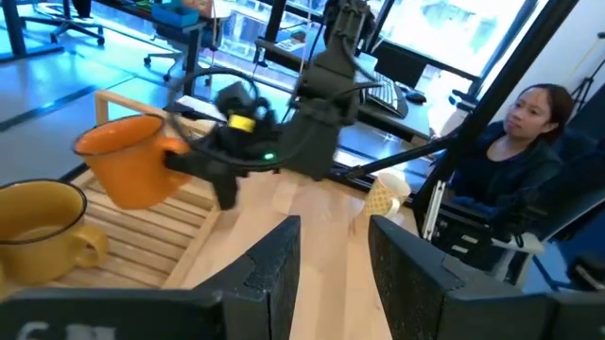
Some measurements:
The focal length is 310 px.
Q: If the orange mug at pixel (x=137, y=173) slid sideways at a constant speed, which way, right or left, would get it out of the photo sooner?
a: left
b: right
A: a: left
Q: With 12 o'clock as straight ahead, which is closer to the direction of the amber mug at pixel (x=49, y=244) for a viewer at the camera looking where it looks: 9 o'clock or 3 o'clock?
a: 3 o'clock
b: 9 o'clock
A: b: 9 o'clock
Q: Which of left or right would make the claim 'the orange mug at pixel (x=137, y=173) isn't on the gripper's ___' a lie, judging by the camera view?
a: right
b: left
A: b: left
